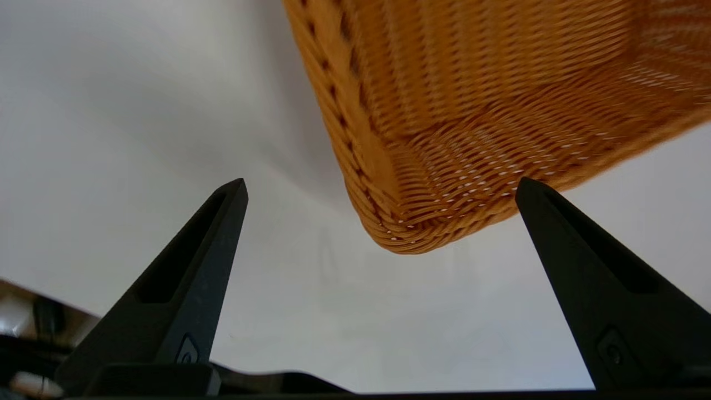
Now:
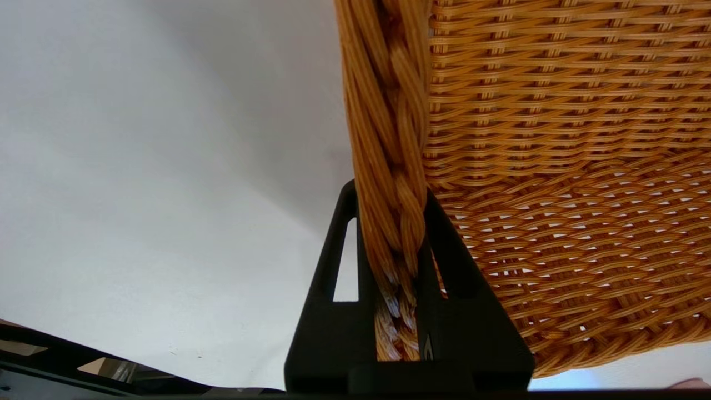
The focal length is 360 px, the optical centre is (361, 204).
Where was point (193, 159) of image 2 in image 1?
[210, 148]
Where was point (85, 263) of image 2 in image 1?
[139, 245]
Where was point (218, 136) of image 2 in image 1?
[225, 130]
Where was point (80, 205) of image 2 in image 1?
[137, 195]
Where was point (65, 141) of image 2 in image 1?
[130, 147]
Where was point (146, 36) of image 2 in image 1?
[178, 71]
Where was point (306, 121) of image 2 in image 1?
[279, 111]
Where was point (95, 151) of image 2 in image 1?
[148, 152]
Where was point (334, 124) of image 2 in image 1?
[298, 111]
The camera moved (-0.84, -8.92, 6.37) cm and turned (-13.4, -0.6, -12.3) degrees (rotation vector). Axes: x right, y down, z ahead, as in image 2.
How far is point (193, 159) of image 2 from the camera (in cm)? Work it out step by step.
In image 1: (210, 148)
Lens distortion: small
Without the rotation = (210, 148) rotated by (13.4, 0.6, 12.3) degrees = (229, 24)
Parallax in y = 24 − 159 = -135 px
Pixels from centre = 24 − 204 = -180 px
Depth = (focal length × move down − pixels from centre × move ahead) ÷ parallax = (360 × (-8.92) − (-180) × 6.37) ÷ (-135) = (-3211.2 − (-1146.6)) ÷ (-135) = -2064.6 ÷ (-135) = 15.3 cm
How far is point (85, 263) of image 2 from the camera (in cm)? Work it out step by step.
In image 1: (139, 245)
Lens distortion: small
Without the rotation = (139, 245) rotated by (13.4, 0.6, 12.3) degrees = (146, 113)
Parallax in y = 113 − 263 = -150 px
Pixels from centre = 113 − 204 = -91 px
Depth = (focal length × move down − pixels from centre × move ahead) ÷ parallax = (360 × (-8.92) − (-91) × 6.37) ÷ (-150) = (-3211.2 − (-579.67)) ÷ (-150) = -2631.53 ÷ (-150) = 17.5 cm
